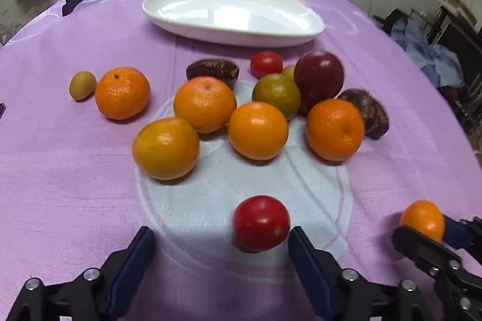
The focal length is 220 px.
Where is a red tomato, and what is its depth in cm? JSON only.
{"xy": [260, 223], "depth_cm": 10.2}
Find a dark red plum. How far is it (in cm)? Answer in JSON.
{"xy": [320, 75], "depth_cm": 13.4}
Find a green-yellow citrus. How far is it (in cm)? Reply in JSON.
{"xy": [276, 95], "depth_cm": 14.4}
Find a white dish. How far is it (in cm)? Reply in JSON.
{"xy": [231, 15], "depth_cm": 26.9}
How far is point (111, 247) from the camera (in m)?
0.113
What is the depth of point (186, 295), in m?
0.105
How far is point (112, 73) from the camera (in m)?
0.142
